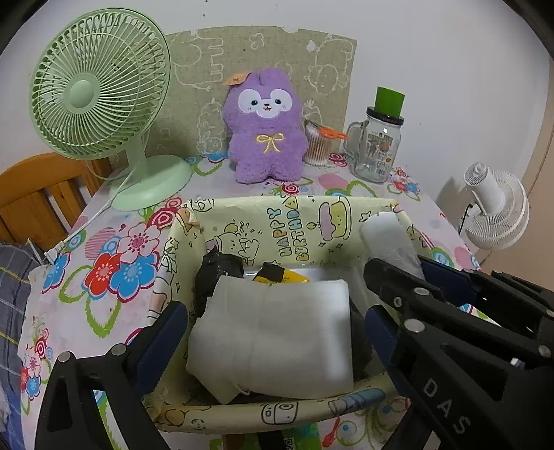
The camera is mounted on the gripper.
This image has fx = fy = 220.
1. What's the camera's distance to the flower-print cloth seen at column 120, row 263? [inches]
9.2 in.
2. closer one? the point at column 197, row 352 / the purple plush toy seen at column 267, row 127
The point at column 197, row 352.
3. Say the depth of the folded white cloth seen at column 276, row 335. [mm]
105 mm.
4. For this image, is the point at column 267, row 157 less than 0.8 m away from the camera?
Yes.
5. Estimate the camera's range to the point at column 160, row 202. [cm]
32.8 cm.
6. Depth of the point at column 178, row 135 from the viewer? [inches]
16.6 in.
